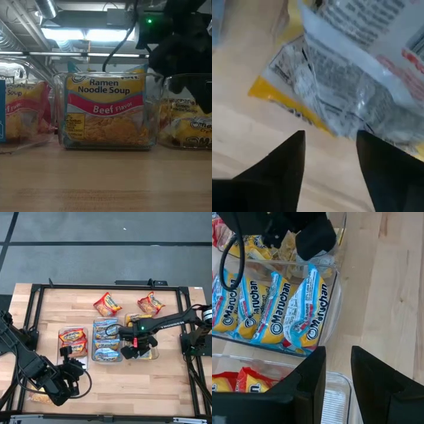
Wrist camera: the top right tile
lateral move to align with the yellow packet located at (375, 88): 2.8 cm right
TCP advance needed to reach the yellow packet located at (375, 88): 2.4 cm
